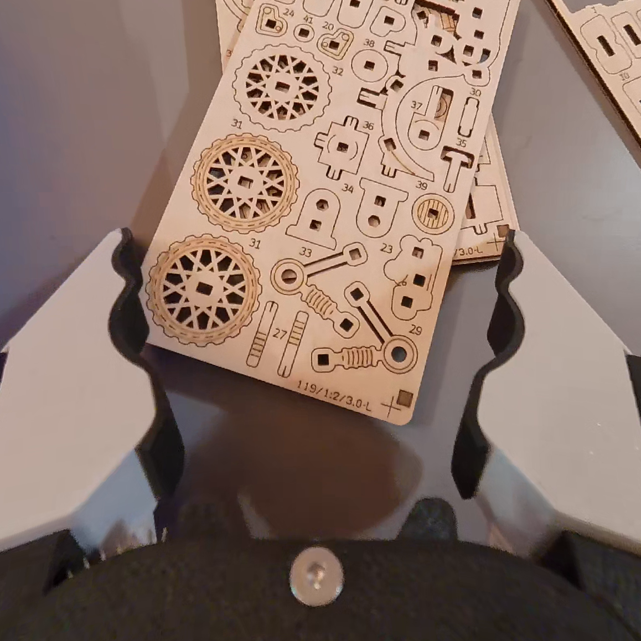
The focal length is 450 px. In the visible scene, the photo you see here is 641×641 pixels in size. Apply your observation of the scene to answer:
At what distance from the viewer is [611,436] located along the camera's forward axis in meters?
0.072

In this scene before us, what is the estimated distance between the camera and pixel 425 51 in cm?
14.7

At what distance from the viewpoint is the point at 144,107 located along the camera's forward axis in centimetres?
15.0

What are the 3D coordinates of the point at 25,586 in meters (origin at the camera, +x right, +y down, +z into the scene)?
(-0.035, 0.030, 0.057)

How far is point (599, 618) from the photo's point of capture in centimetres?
5.1

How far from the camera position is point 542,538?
6.6cm

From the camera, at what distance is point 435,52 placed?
147 mm

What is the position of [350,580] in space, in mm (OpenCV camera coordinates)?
(3, 29, 54)

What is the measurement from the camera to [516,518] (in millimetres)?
70

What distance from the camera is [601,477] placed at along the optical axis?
0.220ft

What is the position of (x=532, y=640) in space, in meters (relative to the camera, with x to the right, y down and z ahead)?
(0.022, 0.032, 0.049)

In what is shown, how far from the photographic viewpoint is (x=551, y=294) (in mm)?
101
